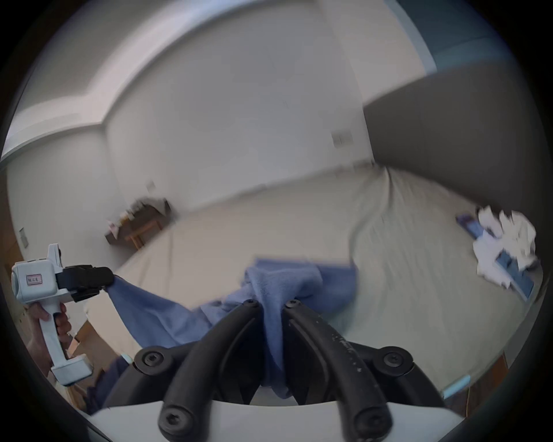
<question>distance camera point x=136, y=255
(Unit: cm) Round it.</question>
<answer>Around 94 centimeters.</answer>
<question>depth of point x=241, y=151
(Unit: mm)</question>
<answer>Around 1400 millimeters.</answer>
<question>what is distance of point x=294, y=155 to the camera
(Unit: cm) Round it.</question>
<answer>Around 136 centimeters.</answer>
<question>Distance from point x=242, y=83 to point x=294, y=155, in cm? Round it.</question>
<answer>Around 84 centimeters.</answer>
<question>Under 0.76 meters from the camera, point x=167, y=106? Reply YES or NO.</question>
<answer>NO.</answer>
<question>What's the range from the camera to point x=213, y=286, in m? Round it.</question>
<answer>Around 0.43 meters.</answer>
